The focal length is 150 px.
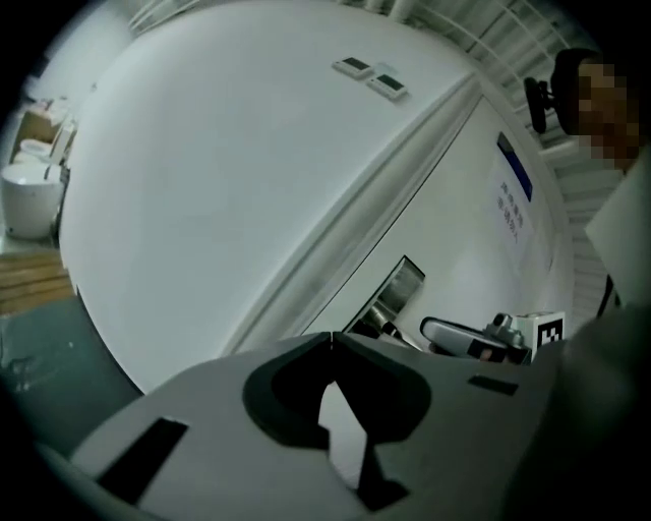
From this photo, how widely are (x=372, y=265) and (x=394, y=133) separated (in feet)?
0.947

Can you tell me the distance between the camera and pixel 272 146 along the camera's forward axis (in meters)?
0.258

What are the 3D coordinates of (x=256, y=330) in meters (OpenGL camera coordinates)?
(-0.133, -0.135, -0.261)

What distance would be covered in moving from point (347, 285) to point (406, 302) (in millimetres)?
137

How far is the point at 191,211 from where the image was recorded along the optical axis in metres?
0.255

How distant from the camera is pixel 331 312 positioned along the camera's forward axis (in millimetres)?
295

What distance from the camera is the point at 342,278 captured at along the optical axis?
11.33 inches

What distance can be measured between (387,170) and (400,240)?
140mm

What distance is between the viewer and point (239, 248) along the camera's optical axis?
0.262m

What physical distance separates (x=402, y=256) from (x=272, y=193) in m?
0.283

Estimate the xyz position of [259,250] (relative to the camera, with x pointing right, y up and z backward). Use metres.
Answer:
(-0.121, 0.015, -0.263)

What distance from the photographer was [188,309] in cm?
26.2

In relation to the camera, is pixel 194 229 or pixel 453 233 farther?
pixel 453 233

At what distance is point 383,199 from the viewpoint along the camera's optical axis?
0.889ft

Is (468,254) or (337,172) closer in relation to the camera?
(337,172)

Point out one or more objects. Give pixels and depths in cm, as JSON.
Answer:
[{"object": "plate", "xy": [396, 292], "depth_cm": 28.7}]

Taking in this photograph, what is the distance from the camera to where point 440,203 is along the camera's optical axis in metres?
0.294
